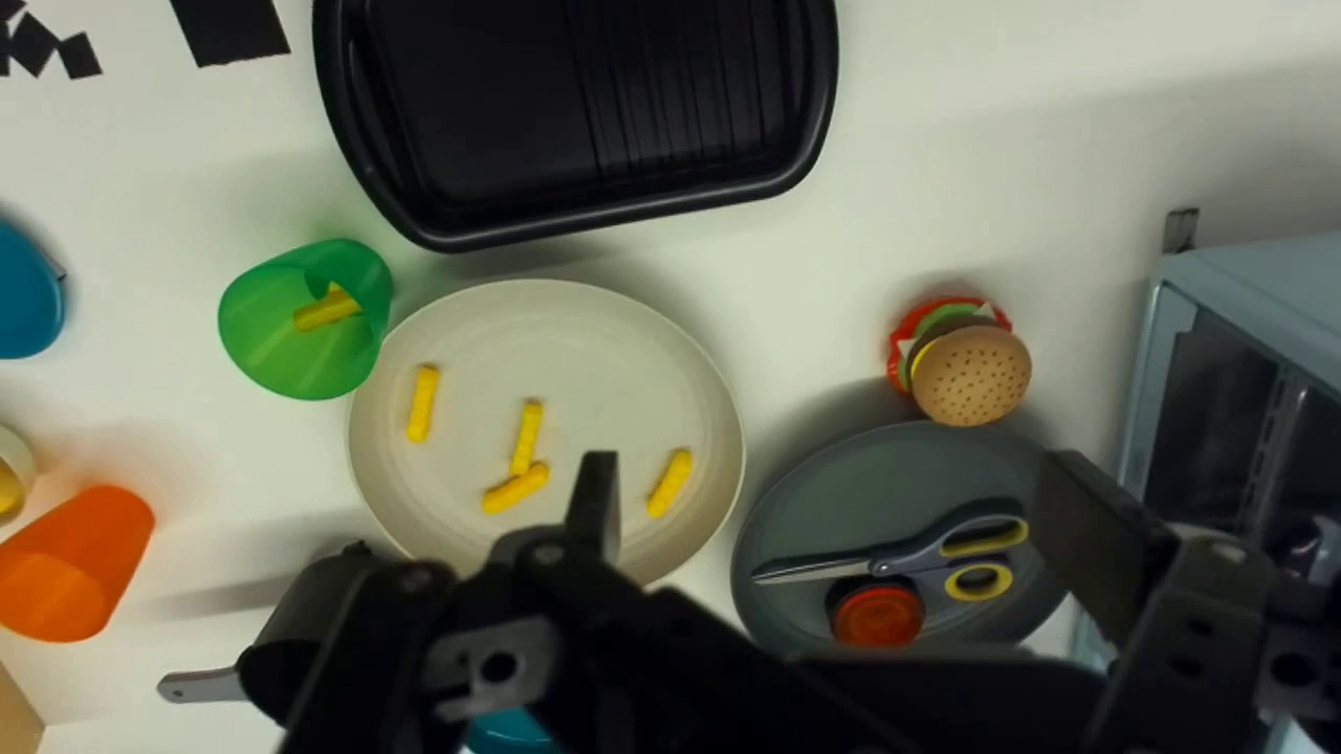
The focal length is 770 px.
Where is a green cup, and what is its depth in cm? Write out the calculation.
Position in the image: (305, 360)
Edge pixels: (286, 253), (339, 396)
Span in the image = sqrt((339 - 286)^2 + (396 - 253)^2) = 153 px
Real span: about 7.8 cm
Depth = focal length * real span / span in the image = 770 * 7.8 / 153 = 39.3 cm
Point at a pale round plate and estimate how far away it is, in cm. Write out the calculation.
Position in the image: (555, 330)
Edge pixels: (349, 418), (743, 439)
Span in the image = sqrt((743 - 349)^2 + (439 - 418)^2) = 395 px
Real span: about 24.3 cm
Depth = focal length * real span / span in the image = 770 * 24.3 / 395 = 47.4 cm
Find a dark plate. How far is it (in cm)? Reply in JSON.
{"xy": [817, 503], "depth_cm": 54.5}
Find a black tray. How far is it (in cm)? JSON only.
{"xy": [587, 105], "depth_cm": 41.2}
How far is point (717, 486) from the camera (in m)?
0.514
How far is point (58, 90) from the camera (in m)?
0.400
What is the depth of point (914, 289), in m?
0.472
